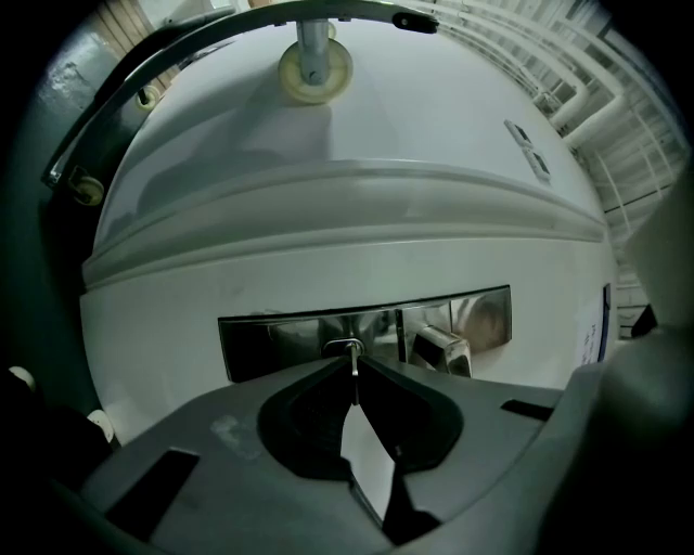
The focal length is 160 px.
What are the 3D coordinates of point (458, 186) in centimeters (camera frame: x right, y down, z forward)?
(14.3, -11.7, 17.7)

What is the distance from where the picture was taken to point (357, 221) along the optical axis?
16.5 centimetres

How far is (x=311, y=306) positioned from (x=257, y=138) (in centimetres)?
28.9

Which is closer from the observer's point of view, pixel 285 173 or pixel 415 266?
pixel 415 266

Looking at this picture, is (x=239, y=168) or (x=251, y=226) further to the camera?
(x=239, y=168)

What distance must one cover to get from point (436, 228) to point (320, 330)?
159mm

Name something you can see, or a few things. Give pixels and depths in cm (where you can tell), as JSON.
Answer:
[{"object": "shiny metal lock plate", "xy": [282, 339], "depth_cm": 13.1}, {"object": "lever handle", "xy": [439, 348]}, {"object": "white door", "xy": [325, 237], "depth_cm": 15.9}, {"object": "key", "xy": [354, 361]}]

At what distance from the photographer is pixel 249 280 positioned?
0.473ft

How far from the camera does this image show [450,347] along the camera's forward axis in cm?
8.8

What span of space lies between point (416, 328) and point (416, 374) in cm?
6.8

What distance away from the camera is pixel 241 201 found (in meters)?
0.17

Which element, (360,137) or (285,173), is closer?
(285,173)

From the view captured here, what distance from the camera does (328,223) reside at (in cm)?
16.3

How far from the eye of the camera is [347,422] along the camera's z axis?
0.445 ft

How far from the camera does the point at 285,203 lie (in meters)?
0.17

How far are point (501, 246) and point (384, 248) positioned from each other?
0.15m

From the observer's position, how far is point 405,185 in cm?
17.4

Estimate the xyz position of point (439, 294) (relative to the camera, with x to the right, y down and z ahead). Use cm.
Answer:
(8.6, 1.8, 14.4)
